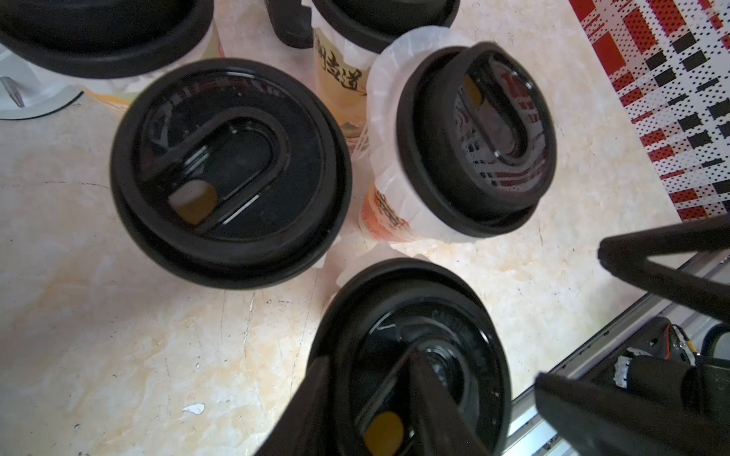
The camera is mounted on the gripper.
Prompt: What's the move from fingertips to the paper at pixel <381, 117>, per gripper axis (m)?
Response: 0.006 to the right, then 0.075 up, then 0.072 forward

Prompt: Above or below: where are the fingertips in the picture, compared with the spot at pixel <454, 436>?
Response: above

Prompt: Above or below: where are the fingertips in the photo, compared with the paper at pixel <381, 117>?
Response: below

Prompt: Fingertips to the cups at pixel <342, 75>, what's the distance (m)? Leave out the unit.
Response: 0.154

